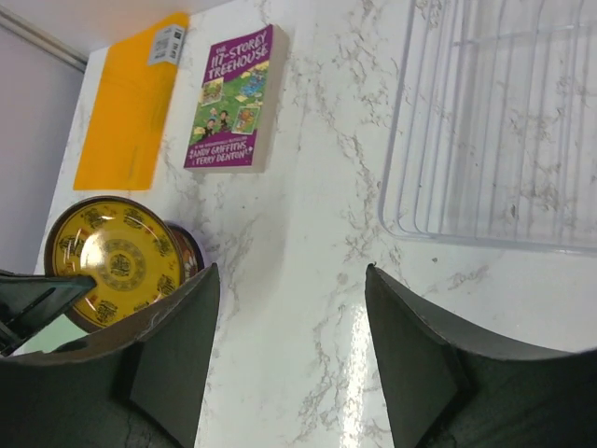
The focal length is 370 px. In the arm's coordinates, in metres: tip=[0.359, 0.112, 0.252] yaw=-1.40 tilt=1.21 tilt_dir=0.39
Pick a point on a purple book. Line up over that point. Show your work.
Purple book: pixel (235, 116)
Going straight down, the gripper lands at: (418, 306)
Gap right in the picture ≈ -0.206 m
Gap up in the picture ≈ 0.257 m
Picture right, in the arm's axes = (cos(yaw), sin(yaw)) = (cos(-1.40), sin(-1.40)) = (0.170, -0.985)
Picture up, in the arm's axes = (-sin(yaw), cos(yaw)) = (0.985, 0.170)
Move = gap right × picture right + gap up × picture up = -0.206 × (0.170, -0.985) + 0.257 × (0.985, 0.170) = (0.218, 0.247) m
Target = tip + move = (0.359, 0.112) + (0.218, 0.247) = (0.577, 0.359) m
Length of the move = √(0.218² + 0.247²) = 0.329 m
Lined up already (within 0.02 m)? 0.329 ≥ 0.02, so no
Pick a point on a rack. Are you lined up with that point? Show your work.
Rack: pixel (492, 156)
Going straight down, the gripper lands at: (418, 306)
Gap right in the picture ≈ 0.083 m
Gap up in the picture ≈ 0.135 m
Picture right, in the arm's axes = (cos(yaw), sin(yaw)) = (cos(-1.40), sin(-1.40)) = (0.170, -0.985)
Picture up, in the arm's axes = (-sin(yaw), cos(yaw)) = (0.985, 0.170)
Move = gap right × picture right + gap up × picture up = 0.083 × (0.170, -0.985) + 0.135 × (0.985, 0.170) = (0.147, -0.059) m
Target = tip + move = (0.359, 0.112) + (0.147, -0.059) = (0.506, 0.053) m
Length of the move = √(0.147² + (-0.059)²) = 0.158 m
Lined up (within 0.02 m)? 0.158 ≥ 0.02, so no
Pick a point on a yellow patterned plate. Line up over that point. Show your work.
Yellow patterned plate: pixel (106, 238)
Going straight down, the gripper lands at: (418, 306)
Gap right in the picture ≈ -0.273 m
Gap up in the picture ≈ 0.071 m
Picture right, in the arm's axes = (cos(yaw), sin(yaw)) = (cos(-1.40), sin(-1.40)) = (0.170, -0.985)
Picture up, in the arm's axes = (-sin(yaw), cos(yaw)) = (0.985, 0.170)
Move = gap right × picture right + gap up × picture up = -0.273 × (0.170, -0.985) + 0.071 × (0.985, 0.170) = (0.024, 0.281) m
Target = tip + move = (0.359, 0.112) + (0.024, 0.281) = (0.383, 0.393) m
Length of the move = √(0.024² + 0.281²) = 0.282 m
Lined up already (within 0.02 m)? 0.282 ≥ 0.02, so no
